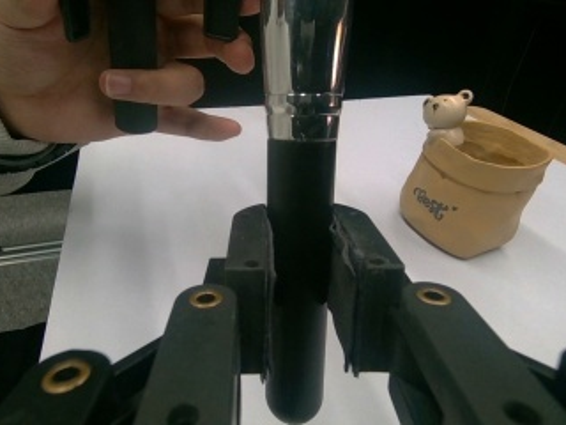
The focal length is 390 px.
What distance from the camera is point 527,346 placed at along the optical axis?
0.225 metres

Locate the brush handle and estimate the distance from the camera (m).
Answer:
(298, 266), 0.090 m

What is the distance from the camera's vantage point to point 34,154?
223 mm

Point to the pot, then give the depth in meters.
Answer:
(467, 188), 0.257 meters

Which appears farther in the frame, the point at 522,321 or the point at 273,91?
the point at 522,321

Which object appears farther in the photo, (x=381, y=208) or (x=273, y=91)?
(x=381, y=208)

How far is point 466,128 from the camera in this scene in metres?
0.297

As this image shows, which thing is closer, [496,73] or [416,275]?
[416,275]

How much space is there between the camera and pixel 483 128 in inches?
11.77

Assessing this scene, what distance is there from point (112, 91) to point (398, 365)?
0.556 feet

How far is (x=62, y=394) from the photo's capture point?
4.9 centimetres

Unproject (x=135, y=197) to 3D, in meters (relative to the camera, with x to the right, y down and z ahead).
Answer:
(-0.123, -0.012, 0.314)

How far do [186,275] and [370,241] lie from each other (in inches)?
7.42

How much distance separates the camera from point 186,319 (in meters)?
0.061

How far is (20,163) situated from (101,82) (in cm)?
9.0

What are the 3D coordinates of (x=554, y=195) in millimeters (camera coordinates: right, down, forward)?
(256, -16, 374)

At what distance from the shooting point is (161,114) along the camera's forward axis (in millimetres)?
231

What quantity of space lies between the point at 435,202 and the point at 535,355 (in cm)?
10.9

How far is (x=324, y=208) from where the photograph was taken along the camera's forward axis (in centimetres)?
8.6
